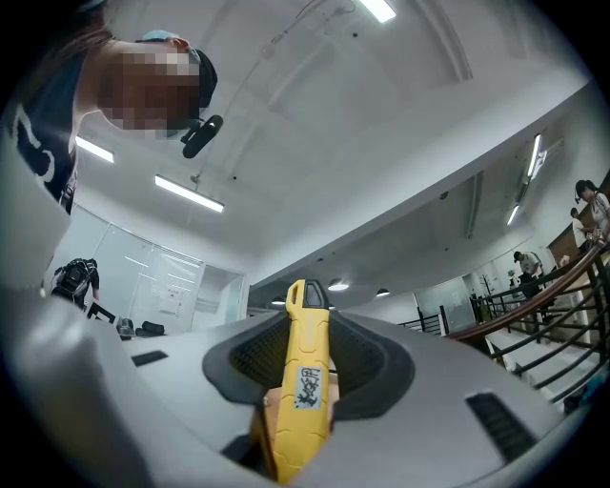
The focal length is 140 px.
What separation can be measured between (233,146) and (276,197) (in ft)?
4.56

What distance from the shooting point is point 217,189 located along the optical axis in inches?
112.02

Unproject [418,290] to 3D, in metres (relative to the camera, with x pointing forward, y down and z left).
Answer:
(5.808, 2.320, -5.428)

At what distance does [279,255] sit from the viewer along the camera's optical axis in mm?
2682

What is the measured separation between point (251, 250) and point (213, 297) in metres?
1.46

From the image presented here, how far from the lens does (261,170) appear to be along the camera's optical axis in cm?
261.3

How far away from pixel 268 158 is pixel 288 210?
1.14 meters

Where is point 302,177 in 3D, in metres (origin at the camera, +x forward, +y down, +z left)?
(2.788, -1.319, 0.092)

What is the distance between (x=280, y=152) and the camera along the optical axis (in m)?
2.35

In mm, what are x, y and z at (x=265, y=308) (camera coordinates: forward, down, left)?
(5803, 2849, 1803)

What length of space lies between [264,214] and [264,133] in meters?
1.92

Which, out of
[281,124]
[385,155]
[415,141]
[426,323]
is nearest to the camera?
[415,141]

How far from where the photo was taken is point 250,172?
8.575ft

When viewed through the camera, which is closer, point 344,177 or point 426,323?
point 344,177

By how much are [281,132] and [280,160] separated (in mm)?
528

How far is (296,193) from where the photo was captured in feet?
9.87

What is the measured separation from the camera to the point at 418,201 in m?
1.18

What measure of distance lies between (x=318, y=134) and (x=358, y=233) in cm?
184.3

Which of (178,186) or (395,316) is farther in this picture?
(395,316)

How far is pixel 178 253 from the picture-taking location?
2413mm

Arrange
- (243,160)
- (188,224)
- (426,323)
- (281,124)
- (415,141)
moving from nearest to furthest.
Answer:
1. (415,141)
2. (281,124)
3. (243,160)
4. (188,224)
5. (426,323)

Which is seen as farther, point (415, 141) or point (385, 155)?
point (385, 155)

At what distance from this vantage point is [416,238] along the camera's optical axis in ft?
13.80
